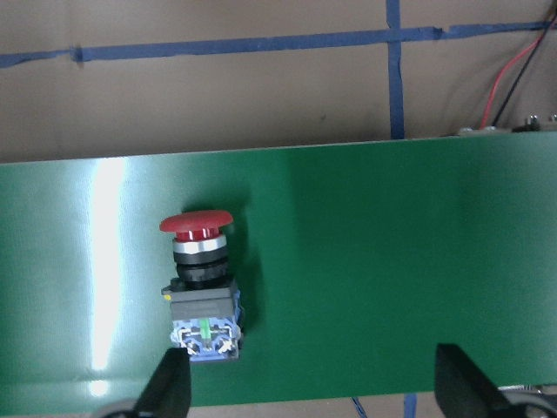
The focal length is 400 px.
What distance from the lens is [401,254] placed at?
9.42 inches

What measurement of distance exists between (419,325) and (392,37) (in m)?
0.206

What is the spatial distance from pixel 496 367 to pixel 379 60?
22.1 cm

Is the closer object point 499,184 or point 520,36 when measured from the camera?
point 499,184

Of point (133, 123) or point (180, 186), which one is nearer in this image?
point (180, 186)

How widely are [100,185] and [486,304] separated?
238 mm

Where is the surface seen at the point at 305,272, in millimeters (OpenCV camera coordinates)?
(15, 37, 239)

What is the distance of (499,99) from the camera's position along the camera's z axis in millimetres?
304

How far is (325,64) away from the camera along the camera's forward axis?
0.302 meters

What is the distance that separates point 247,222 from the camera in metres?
0.238

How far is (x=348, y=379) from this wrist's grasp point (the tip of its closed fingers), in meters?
0.096

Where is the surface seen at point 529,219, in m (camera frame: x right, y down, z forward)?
(0.147, 0.006, 0.239)

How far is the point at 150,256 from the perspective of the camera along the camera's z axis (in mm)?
238

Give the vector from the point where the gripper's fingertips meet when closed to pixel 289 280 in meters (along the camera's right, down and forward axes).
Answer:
(-0.006, -0.015, 0.079)

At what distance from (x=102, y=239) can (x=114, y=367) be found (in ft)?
0.249

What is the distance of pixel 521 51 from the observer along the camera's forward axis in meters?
0.302

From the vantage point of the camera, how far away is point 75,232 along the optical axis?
23.7 cm

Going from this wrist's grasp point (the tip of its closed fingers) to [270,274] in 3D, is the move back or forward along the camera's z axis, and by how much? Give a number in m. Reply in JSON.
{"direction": "forward", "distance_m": 0.079}

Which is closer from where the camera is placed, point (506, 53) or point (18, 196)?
point (18, 196)

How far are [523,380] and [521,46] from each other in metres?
0.235

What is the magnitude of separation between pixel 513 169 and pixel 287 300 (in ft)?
0.503

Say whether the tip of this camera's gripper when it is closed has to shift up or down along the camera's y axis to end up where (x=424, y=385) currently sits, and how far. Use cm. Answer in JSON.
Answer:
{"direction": "down", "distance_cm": 4.7}

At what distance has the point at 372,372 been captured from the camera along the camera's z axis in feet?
0.790

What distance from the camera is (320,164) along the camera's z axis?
0.772 feet

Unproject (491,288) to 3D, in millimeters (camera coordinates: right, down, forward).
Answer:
(125, 47, 240)
